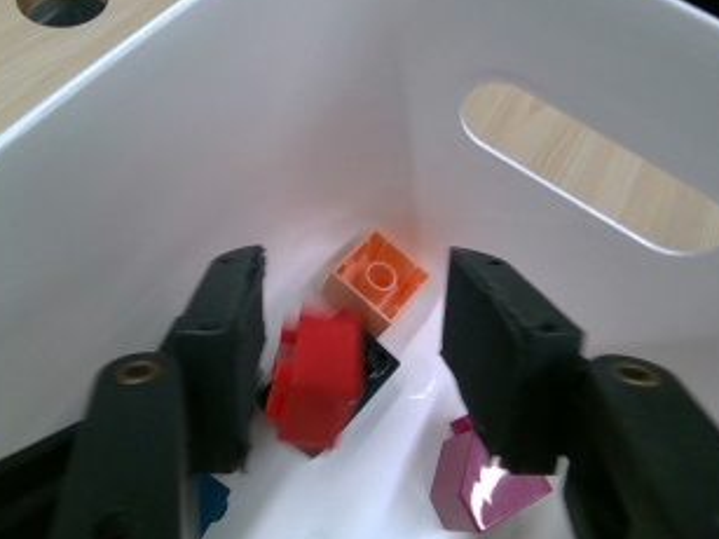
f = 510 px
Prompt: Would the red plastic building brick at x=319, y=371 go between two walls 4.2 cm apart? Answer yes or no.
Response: yes

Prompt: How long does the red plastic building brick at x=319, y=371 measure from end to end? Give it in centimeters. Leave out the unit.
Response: 4.7

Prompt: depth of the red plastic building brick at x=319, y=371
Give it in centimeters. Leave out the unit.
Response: 16.2

